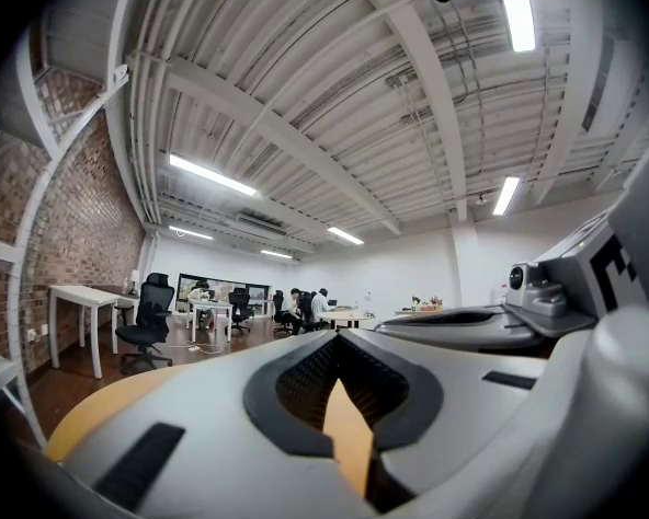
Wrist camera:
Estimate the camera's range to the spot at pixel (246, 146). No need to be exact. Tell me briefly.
The spot at pixel (246, 146) sits about 1.8 m away.
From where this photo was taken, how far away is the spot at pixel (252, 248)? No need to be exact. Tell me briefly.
Around 4.5 m.
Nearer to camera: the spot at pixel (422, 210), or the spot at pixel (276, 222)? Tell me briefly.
The spot at pixel (422, 210) is nearer.
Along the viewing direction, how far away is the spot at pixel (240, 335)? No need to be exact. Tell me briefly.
That's 3.1 m.
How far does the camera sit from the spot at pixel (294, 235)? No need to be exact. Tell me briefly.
Estimated at 4.7 m.
